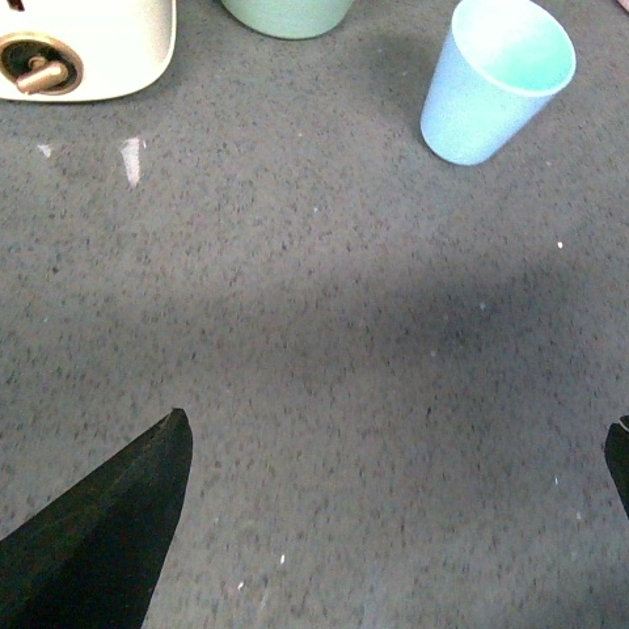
### Still short of the toaster after the jaws advance 4 inches straight ahead?
yes

### If I wanted my jaws lined up with the toaster, how far would I slide sideways (inches)?
left by 5.7

### What up/down adjustment of the end effector, in its own frame, centers it on the toaster (inches)?
up by 2.2

